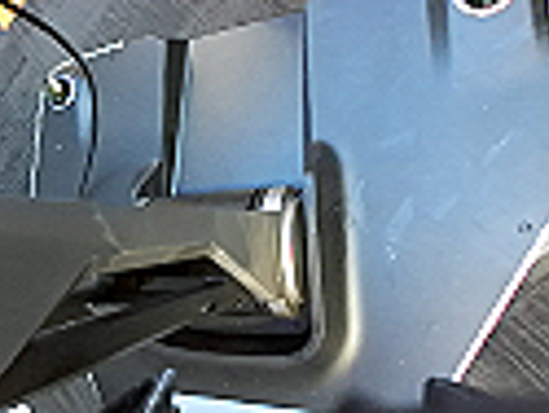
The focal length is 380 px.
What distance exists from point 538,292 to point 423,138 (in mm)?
373

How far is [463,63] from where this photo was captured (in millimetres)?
385

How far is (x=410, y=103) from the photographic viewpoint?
0.396m

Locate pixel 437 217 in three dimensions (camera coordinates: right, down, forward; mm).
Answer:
(146, 10, 366)

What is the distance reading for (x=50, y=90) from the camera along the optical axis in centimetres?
53.4

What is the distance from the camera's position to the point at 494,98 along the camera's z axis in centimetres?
36.9

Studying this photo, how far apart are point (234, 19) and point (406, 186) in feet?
2.029

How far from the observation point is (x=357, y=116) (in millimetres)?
410

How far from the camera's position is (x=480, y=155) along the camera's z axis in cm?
36.4

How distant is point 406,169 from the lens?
1.259 ft

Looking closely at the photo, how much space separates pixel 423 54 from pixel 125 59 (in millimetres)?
381

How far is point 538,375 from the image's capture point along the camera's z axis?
0.589 metres

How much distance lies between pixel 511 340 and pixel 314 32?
1.711 ft

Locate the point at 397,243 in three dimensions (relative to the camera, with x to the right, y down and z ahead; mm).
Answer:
(112, 35, 369)

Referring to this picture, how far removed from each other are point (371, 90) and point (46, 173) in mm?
448

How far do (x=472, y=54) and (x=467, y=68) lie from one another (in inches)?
0.47

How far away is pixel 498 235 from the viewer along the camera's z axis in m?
0.343

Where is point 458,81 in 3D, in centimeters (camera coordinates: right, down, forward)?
(17.3, -11.9, 38.5)
